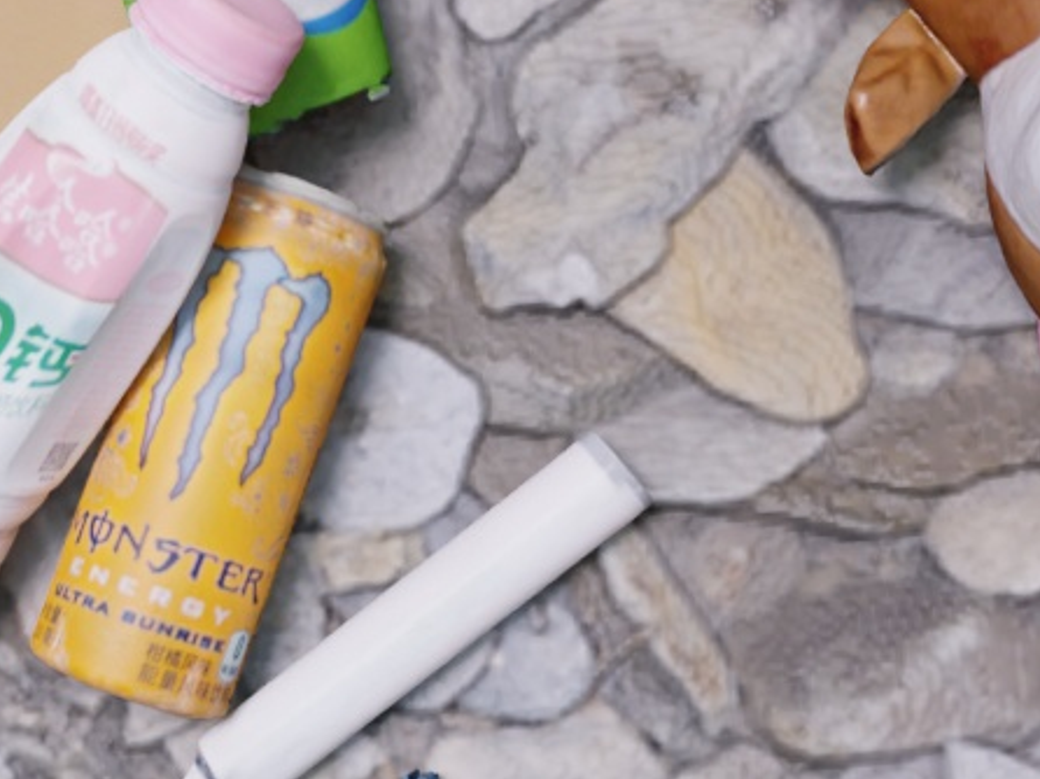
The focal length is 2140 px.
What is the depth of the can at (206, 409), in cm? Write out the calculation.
Opposite edges: (304, 181), (122, 696)
Physical size ≈ 15.1 cm
Size in pixels = √((304 - 122)² + (696 - 181)²) = 546 px
Depth = focal length · physical size / size in pixels = 2140 · 15.1 / 546 = 59.2 cm
